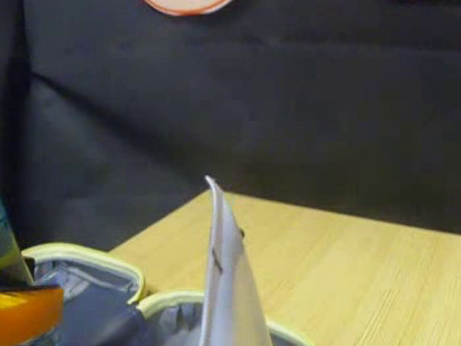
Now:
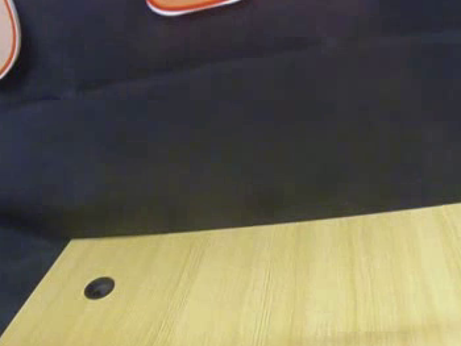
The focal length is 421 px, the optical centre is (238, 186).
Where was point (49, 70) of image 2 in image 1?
[261, 15]
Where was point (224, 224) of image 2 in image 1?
[370, 213]
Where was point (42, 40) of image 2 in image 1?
out of view
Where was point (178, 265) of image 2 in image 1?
[312, 238]
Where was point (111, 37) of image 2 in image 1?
[335, 1]
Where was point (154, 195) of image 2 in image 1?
[317, 164]
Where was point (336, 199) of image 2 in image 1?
out of view
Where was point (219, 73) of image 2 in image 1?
[425, 59]
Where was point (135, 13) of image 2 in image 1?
out of view
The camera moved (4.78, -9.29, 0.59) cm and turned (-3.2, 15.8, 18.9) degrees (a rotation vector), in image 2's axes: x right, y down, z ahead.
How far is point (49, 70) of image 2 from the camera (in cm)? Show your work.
Same point in image 1: (261, 15)
Lens distortion: too large to triangulate
Depth by eye ≈ 47.9 cm
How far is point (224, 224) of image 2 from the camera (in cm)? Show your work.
Same point in image 1: (370, 213)
Lens distortion: too large to triangulate
Depth by eye ≈ 63.6 cm
